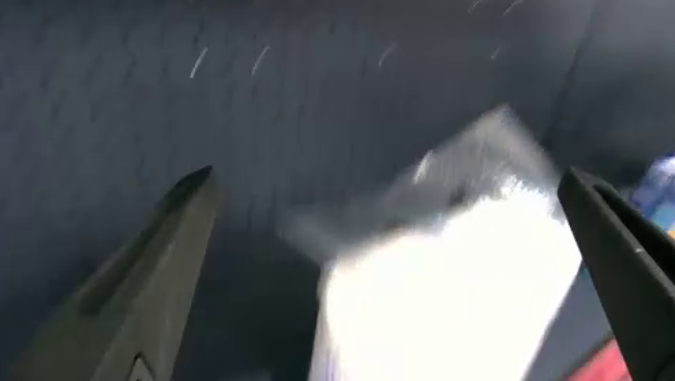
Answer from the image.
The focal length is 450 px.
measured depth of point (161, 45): 0.380 m
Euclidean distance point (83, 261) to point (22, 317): 0.060 m
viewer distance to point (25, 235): 0.369 m
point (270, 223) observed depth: 0.488 m
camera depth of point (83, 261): 0.400 m
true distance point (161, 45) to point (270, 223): 0.203 m
